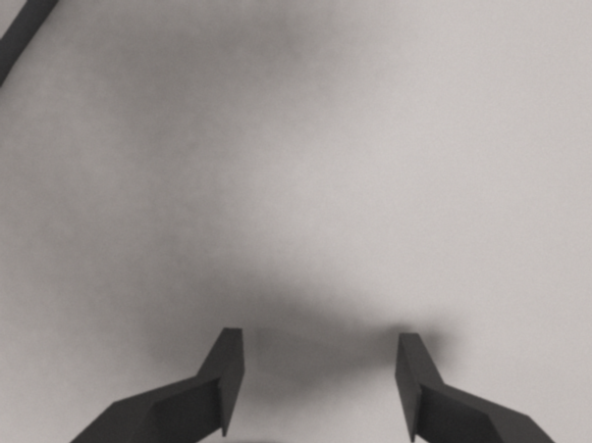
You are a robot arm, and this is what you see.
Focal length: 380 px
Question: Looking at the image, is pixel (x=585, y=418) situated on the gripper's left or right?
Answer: right

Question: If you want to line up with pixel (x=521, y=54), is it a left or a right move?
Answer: right

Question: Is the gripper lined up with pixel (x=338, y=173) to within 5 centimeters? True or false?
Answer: false

